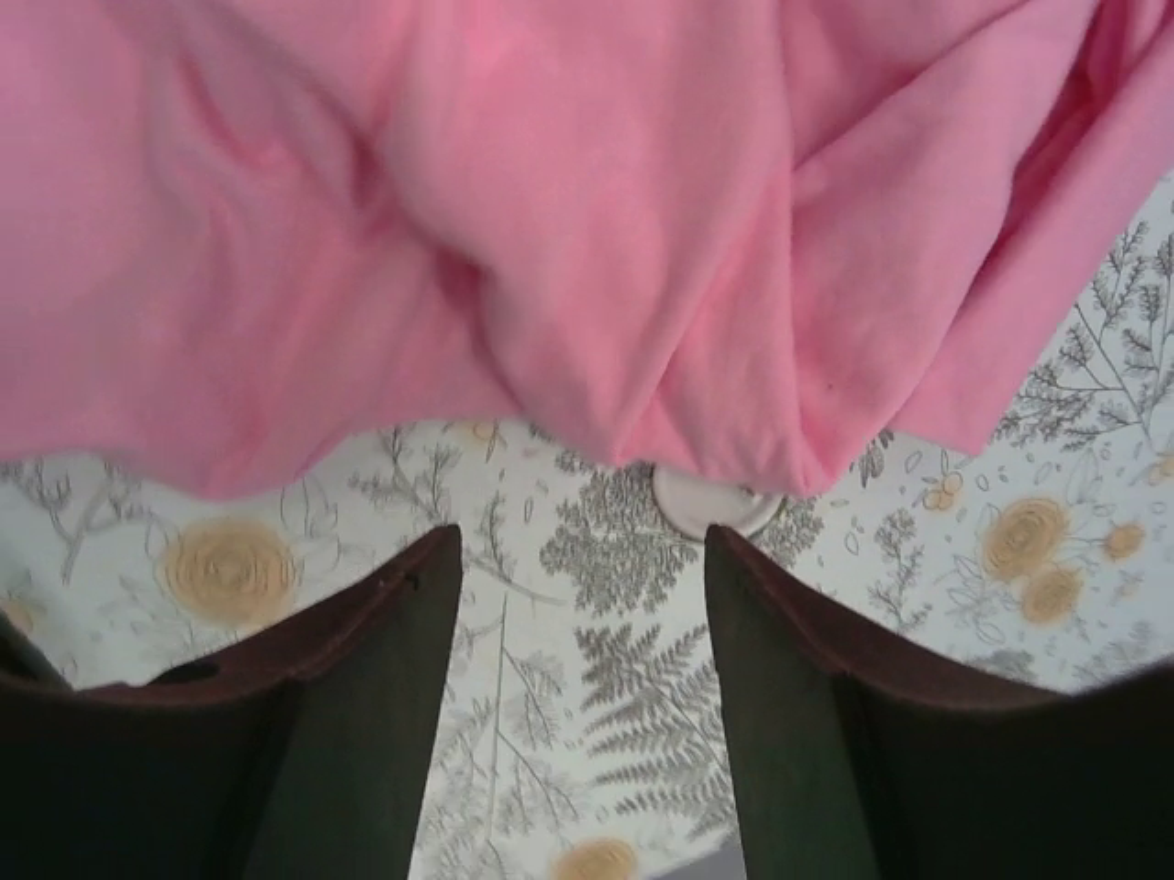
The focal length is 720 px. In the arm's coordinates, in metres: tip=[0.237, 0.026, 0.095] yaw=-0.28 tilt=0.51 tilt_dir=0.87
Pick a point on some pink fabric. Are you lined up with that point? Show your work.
Pink fabric: at (716, 237)
Going straight down, the gripper lands at: (529, 419)
Offset right in the picture ≈ 0.049 m
Offset up in the picture ≈ 0.053 m
Picture right, in the arm's axes = (cos(yaw), sin(yaw)) = (cos(-0.28), sin(-0.28)) = (0.961, -0.276)
Picture up, in the arm's axes = (-sin(yaw), cos(yaw)) = (0.276, 0.961)
Move = offset right × picture right + offset up × picture up = 0.049 × (0.961, -0.276) + 0.053 × (0.276, 0.961) = (0.062, 0.037) m
Target = tip + move = (0.237, 0.026) + (0.062, 0.037) = (0.299, 0.063) m
Distance to move = √(0.062² + 0.037²) = 0.072 m
Lined up (within 0.02 m)? 0.072 ≥ 0.02, so no
